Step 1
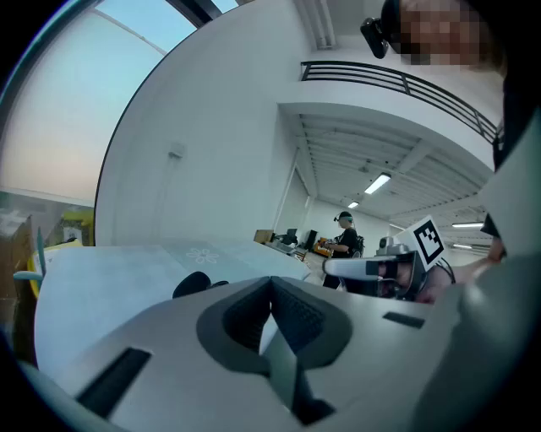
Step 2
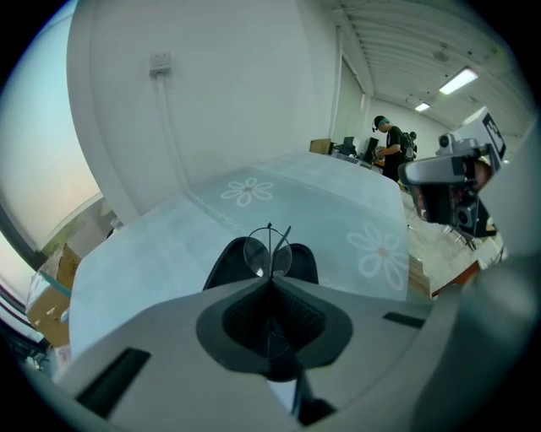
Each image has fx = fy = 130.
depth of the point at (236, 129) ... 62 centimeters
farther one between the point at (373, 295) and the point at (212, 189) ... the point at (212, 189)
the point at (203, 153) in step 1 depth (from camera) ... 79 centimeters
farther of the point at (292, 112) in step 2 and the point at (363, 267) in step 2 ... the point at (292, 112) in step 2
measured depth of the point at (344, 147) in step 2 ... 294 centimeters
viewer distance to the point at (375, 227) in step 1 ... 417 centimeters
